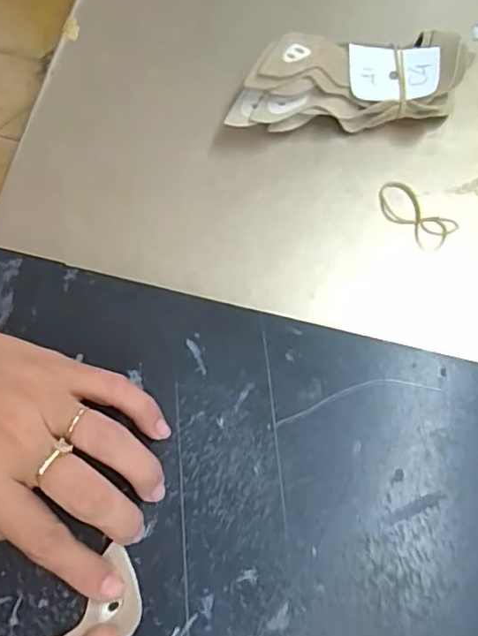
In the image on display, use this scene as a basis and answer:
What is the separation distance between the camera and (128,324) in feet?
0.99

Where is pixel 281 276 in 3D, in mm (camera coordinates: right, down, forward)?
(24, -23, 333)

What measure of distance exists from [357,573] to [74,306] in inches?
7.58

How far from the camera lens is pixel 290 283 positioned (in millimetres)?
332

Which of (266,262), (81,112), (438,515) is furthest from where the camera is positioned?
(81,112)

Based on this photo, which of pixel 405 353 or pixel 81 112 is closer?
pixel 405 353

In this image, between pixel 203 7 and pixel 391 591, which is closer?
pixel 391 591

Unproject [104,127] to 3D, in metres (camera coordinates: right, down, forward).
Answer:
(-0.085, -0.120, 0.370)

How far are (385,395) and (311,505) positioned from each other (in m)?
0.07

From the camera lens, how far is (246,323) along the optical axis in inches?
11.96

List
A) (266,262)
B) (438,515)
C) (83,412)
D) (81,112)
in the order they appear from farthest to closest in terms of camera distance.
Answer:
(81,112) > (266,262) > (438,515) > (83,412)

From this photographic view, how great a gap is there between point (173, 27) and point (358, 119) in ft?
0.46

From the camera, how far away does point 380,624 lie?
25.7cm

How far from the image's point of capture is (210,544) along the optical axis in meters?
0.27

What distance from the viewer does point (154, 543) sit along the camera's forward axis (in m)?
0.27

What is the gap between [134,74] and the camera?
378mm

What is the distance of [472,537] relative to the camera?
27.1 centimetres

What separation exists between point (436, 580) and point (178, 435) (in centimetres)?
13.9

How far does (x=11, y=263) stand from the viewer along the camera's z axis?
1.015 feet

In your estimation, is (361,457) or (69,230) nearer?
(361,457)

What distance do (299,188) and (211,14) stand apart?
5.69 inches

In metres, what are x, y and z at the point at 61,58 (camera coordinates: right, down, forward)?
(-0.116, -0.169, 0.386)

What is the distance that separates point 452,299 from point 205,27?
24.0cm
